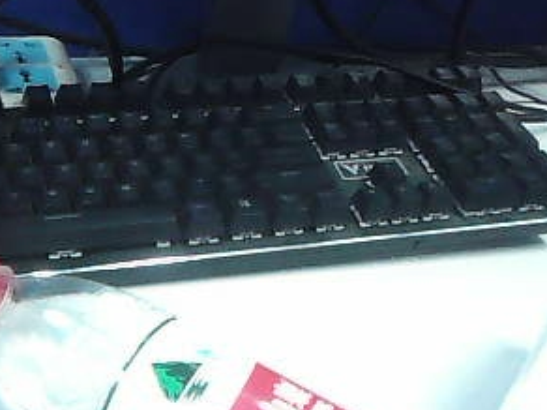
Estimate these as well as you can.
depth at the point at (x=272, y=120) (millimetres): 504
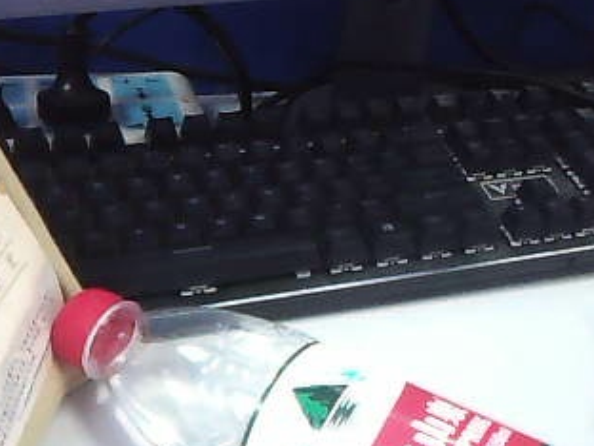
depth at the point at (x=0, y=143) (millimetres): 459
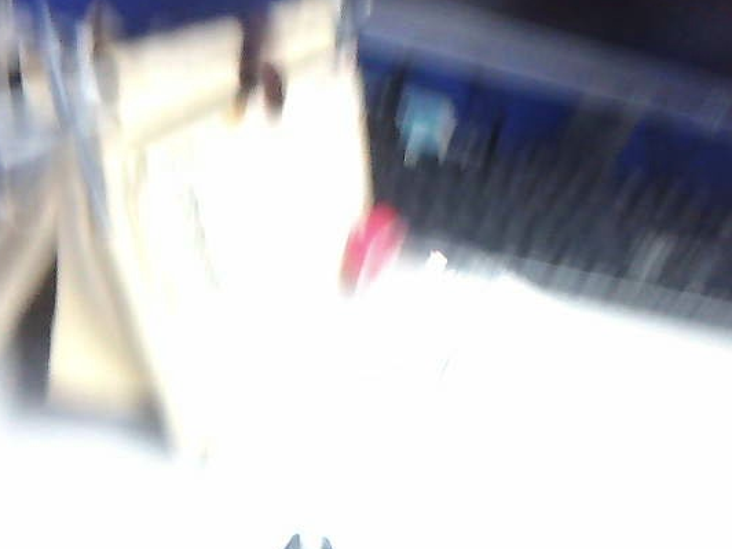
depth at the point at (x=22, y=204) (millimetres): 222
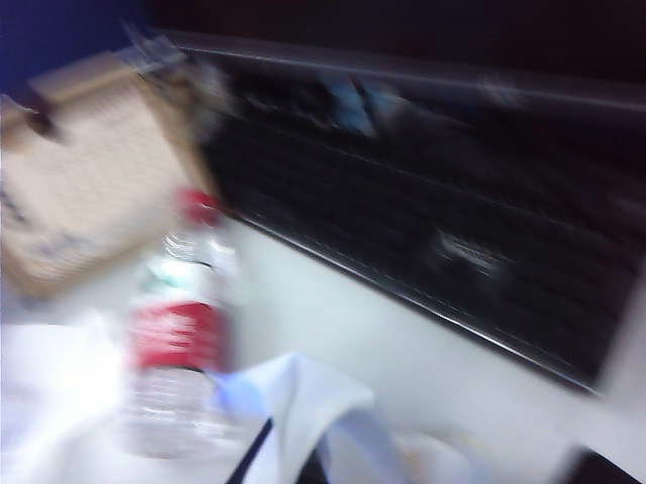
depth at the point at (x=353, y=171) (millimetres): 422
